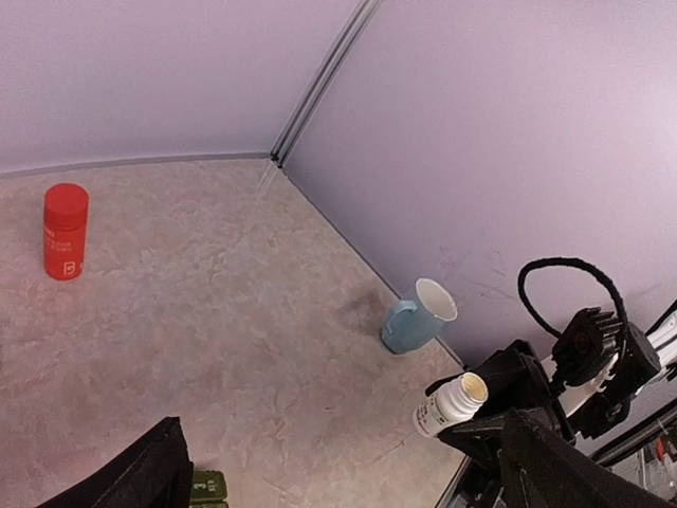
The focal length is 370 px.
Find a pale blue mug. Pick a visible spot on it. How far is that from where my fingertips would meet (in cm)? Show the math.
Where the fingertips would meet: pixel (344, 439), depth: about 9.4 cm
Pale blue mug: pixel (417, 318), depth: about 52.8 cm
Ahead = object depth - fingertip depth = 52.8 - 9.4 = 43.4 cm
Right of the fingertips: about 11.1 cm
Down from the fingertips: about 4.1 cm
Distance = sqrt(ahead^2 + right^2 + down^2) = sqrt(43.4^2 + 11.1^2 + 4.1^2) = 45.0 cm
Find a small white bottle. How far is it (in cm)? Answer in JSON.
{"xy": [455, 402], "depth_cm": 20.5}
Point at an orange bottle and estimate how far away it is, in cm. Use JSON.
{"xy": [67, 200], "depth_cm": 31.3}
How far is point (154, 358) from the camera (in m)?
0.369
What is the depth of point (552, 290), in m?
0.609
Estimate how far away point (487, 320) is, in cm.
69.5
